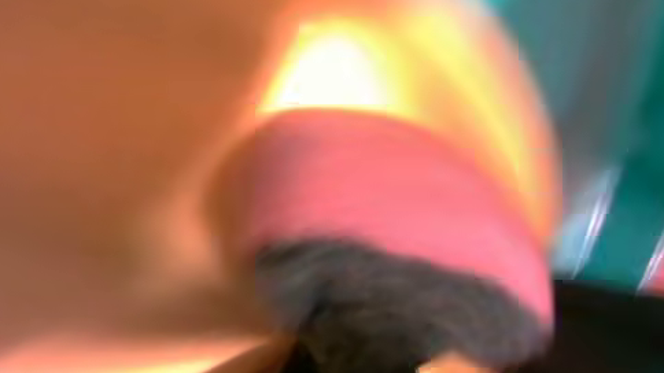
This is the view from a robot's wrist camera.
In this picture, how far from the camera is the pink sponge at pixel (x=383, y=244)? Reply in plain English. The range from the camera to the pink sponge at pixel (x=383, y=244) is 74 mm.
